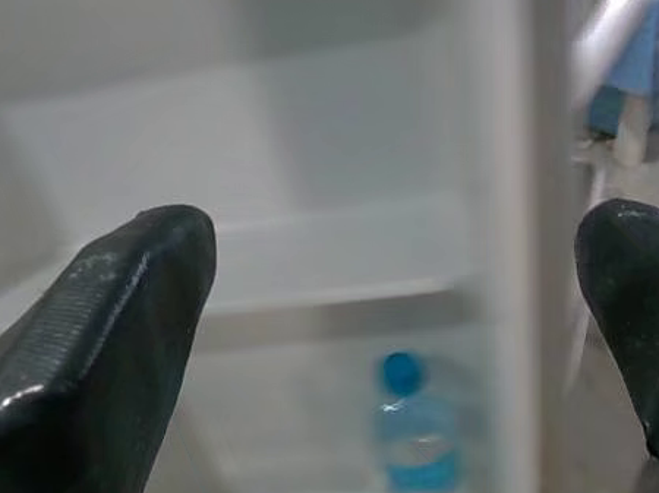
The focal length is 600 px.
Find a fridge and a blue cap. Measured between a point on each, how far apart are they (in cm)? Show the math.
Fridge: at (378, 120), depth ≈ 33.5 cm
Blue cap: at (404, 372), depth ≈ 42.1 cm
Offset in the image plane ≈ 16.7 cm
Depth offset = 42.1 − 33.5 = 8.6 cm
Total distance = √(offset in the image plane² + depth offset²) = √(16.7² + 8.6²) = 18.8 cm
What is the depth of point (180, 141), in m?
0.351
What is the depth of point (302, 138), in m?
0.345
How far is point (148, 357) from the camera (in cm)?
7.1
